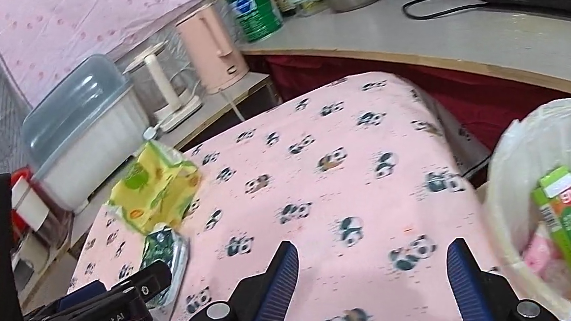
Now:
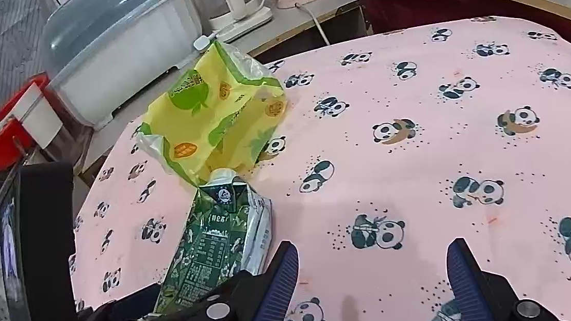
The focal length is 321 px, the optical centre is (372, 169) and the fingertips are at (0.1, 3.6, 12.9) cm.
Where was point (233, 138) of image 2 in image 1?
[168, 204]
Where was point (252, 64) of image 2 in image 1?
[174, 153]
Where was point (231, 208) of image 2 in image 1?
[165, 244]
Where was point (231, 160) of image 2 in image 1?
[167, 218]
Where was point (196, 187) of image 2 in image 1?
[144, 235]
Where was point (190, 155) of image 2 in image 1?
[139, 216]
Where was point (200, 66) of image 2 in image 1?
[141, 159]
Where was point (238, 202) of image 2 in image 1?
[168, 240]
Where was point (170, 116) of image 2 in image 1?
[125, 194]
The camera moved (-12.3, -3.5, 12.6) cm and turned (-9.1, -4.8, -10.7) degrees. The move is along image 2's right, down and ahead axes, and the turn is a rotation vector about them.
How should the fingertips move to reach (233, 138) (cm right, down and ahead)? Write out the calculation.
In image 1: (168, 204)
Lens distortion: too large to triangulate
Depth ≈ 25.2 cm
Right of the camera ≈ -11.8 cm
Down from the camera ≈ -2.6 cm
From the fingertips = (right, down, depth) − fingertips = (-11.8, -2.6, 25.2) − (0.1, 3.6, 12.9) = (-11.9, -6.2, 12.3) cm
Between the fingers? no
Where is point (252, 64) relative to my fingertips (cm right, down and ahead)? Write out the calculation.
In image 1: (174, 153)
Lens distortion: too large to triangulate
Depth ≈ 29.3 cm
Right of the camera ≈ -12.0 cm
Down from the camera ≈ -10.4 cm
From the fingertips = (right, down, depth) − fingertips = (-12.0, -10.4, 29.3) − (0.1, 3.6, 12.9) = (-12.1, -14.0, 16.4) cm
Between the fingers? no
